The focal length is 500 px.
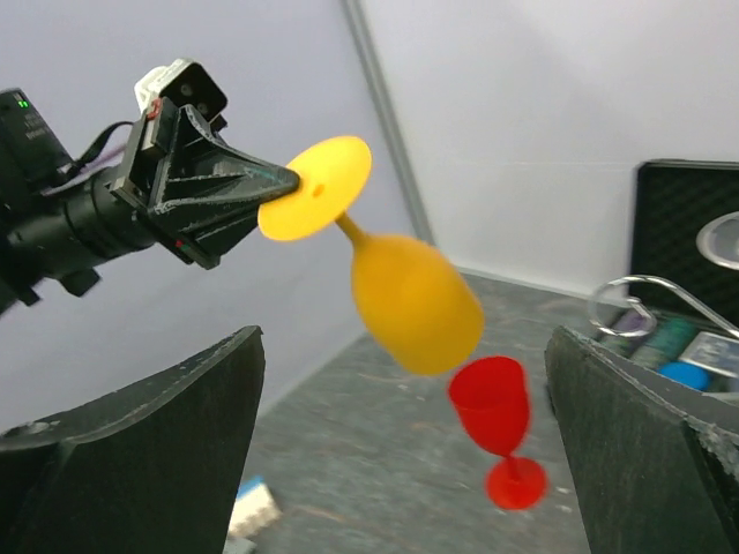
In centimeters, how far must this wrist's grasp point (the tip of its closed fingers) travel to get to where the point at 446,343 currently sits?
19.8

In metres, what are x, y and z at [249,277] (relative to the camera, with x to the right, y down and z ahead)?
(-0.209, 0.001, 0.906)

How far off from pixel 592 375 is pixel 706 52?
634mm

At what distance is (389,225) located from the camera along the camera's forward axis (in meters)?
1.082

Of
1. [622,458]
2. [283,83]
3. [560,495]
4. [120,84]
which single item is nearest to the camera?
[622,458]

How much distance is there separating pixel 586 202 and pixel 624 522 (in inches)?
30.45

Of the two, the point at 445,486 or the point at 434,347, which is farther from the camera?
the point at 445,486

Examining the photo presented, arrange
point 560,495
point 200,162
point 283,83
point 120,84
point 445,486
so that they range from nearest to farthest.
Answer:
point 200,162 → point 560,495 → point 445,486 → point 120,84 → point 283,83

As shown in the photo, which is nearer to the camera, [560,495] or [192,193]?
[192,193]

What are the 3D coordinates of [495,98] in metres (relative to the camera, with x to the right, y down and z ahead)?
(0.210, -0.295, 0.809)

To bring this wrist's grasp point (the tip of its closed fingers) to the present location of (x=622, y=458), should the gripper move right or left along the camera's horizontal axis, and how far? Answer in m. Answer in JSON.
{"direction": "right", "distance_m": 0.038}

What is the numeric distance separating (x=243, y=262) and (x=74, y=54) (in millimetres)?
378

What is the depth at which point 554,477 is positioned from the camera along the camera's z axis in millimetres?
577

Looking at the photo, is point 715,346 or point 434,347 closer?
point 434,347

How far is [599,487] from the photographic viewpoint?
10.3 cm

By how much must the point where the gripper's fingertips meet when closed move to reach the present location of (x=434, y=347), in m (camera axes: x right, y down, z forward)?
(0.035, 0.031, 0.191)

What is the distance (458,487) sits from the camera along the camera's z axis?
2.013 ft

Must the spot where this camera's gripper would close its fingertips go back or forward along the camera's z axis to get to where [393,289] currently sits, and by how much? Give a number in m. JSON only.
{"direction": "forward", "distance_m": 0.168}

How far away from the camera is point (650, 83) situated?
618 millimetres

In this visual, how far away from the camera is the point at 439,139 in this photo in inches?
37.47

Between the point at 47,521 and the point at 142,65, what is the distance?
2.651 feet

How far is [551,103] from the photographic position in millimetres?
739

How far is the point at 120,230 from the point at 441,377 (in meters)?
0.571

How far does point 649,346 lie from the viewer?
61.7cm

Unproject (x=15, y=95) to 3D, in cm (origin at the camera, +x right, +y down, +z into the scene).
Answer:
(-21.9, -11.3, 32.7)

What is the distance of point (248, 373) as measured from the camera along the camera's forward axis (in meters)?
0.135

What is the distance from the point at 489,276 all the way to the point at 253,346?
919mm
